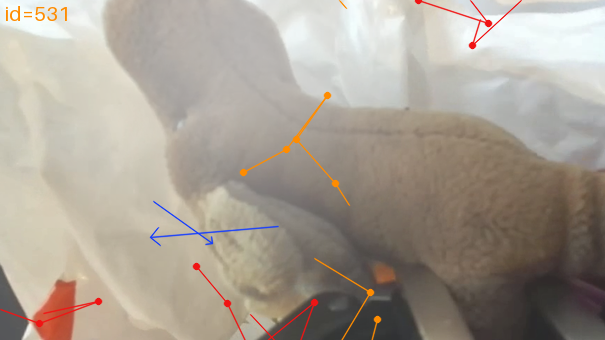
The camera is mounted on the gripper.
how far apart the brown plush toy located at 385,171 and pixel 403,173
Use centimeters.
Roughly 0.4 cm in a straight line.

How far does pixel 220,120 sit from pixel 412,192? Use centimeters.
About 4.9 cm, straight-line.

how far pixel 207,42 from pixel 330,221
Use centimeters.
About 5.2 cm.

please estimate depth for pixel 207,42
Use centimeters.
Close to 12.7 cm.

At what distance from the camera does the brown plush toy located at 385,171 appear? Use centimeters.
Approximately 12.3 cm.

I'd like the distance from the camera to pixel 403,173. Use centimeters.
Close to 12.1 cm.

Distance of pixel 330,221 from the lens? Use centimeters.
The camera is 13.0 cm from pixel 330,221.

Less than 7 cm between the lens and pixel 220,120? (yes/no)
no

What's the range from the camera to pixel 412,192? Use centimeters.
11.9 cm or so.

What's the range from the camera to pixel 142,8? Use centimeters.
That's 12.3 cm.

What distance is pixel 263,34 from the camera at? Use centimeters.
Looks like 13.5 cm.

